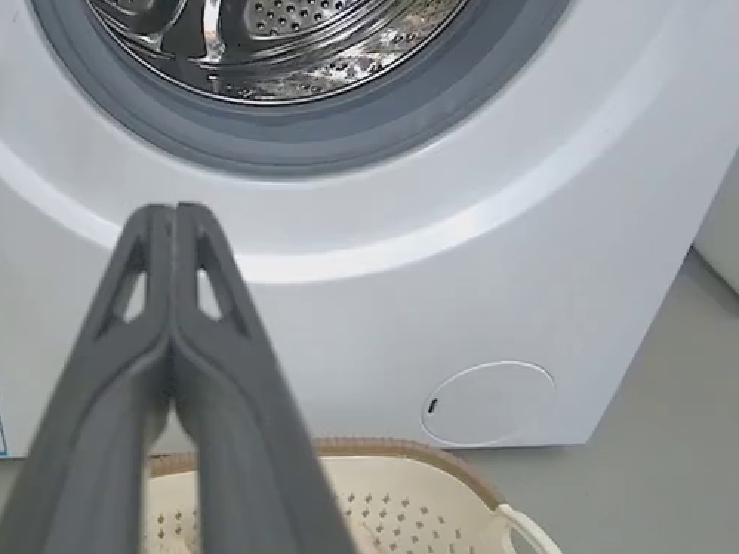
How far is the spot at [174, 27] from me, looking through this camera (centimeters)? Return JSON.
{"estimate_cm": 78.2}
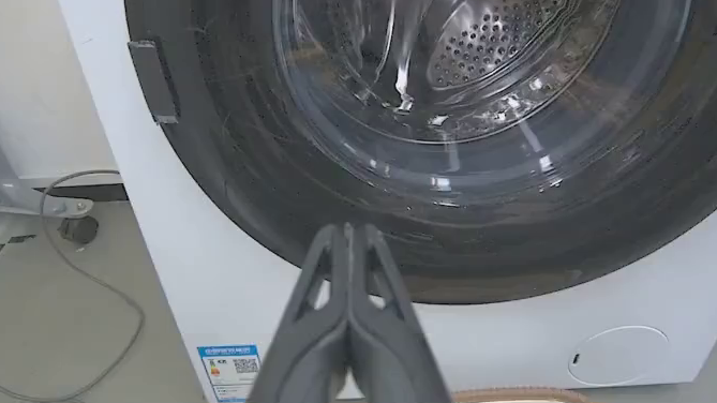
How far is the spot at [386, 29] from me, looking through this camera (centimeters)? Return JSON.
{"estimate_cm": 43.5}
